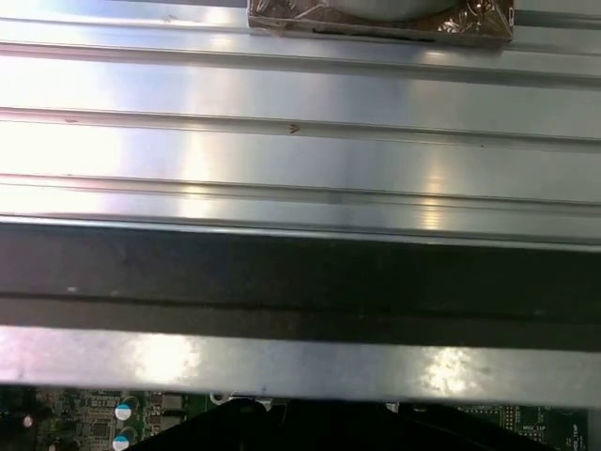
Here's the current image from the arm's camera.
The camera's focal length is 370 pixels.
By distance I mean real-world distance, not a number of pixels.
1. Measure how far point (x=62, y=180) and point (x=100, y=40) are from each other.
about 87 millimeters
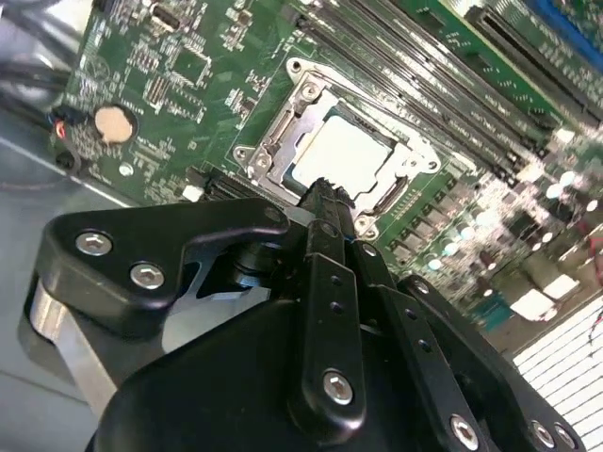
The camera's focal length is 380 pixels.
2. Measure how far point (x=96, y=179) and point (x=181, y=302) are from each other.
about 169 millimeters
